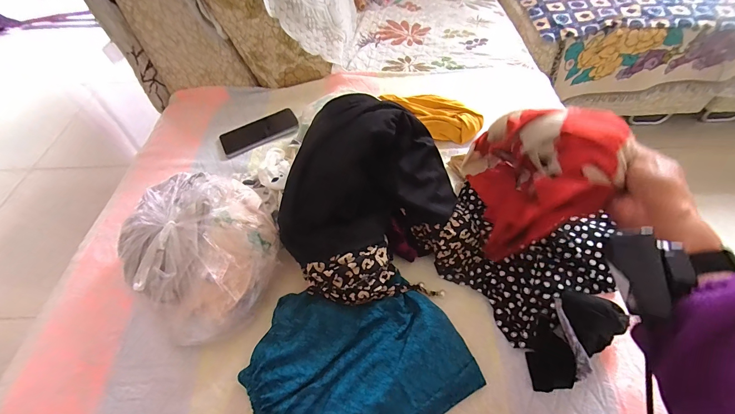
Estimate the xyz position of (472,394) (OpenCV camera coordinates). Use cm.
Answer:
(12.8, 22.8, 38.4)

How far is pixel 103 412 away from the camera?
1.294 ft

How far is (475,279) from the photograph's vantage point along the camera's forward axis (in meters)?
0.449

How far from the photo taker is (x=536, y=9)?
1011mm

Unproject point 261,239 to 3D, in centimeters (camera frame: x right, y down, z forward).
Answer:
(-14.2, 4.3, 42.1)

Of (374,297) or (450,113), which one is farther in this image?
(450,113)

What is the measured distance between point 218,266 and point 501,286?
378 millimetres

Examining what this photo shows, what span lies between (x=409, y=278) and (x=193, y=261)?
0.954 feet

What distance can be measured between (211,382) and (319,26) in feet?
2.312

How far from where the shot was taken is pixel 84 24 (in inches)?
75.57

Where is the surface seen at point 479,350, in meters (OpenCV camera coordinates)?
(0.145, 0.185, 0.408)

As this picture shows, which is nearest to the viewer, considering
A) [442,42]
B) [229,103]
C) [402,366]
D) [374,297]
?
[402,366]

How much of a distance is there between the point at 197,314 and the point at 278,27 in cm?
58.2

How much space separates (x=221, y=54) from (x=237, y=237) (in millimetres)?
538

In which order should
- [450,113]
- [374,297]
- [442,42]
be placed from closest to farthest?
[374,297] < [450,113] < [442,42]

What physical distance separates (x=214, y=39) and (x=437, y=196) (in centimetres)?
62.6

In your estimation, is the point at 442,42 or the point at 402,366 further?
the point at 442,42

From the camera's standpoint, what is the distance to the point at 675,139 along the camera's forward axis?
139.7cm

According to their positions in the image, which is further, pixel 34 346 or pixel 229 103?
pixel 229 103

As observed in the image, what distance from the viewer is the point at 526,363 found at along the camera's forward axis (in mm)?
396

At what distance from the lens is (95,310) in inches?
18.30

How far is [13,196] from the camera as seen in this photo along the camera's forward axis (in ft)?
3.729

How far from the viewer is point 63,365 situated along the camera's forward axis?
1.446 ft
